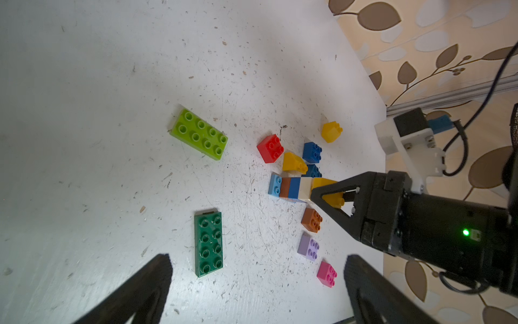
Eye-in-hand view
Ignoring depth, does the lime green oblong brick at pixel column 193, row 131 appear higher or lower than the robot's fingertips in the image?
higher

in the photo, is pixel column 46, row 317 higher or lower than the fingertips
lower

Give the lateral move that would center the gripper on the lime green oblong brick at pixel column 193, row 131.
left: 7.4 cm

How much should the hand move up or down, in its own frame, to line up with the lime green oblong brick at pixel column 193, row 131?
up: 2.4 cm

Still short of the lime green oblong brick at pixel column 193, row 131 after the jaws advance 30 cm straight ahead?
nope

